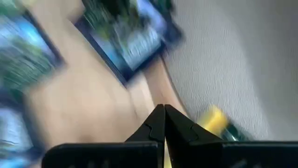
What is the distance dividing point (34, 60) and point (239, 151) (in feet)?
0.54

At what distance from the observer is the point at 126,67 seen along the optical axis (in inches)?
5.26

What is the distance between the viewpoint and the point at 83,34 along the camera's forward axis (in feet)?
0.46

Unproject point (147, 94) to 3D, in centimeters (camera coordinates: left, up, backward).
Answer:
(0.3, -0.9, -12.9)

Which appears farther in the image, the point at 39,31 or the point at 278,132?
the point at 39,31

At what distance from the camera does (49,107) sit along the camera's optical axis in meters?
0.13

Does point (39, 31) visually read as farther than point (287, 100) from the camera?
Yes

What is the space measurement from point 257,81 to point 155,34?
0.310 ft

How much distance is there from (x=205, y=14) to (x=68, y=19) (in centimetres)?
13.0

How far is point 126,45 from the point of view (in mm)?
136

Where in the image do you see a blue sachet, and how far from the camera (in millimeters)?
[132, 37], 136 millimeters

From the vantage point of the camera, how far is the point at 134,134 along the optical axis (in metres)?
0.06

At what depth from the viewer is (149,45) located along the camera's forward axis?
13.5 cm

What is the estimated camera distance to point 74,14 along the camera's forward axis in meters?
0.15

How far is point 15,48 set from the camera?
136mm

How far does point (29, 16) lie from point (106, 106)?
0.388ft

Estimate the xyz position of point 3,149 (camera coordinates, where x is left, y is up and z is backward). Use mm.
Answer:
(122, -53, -124)
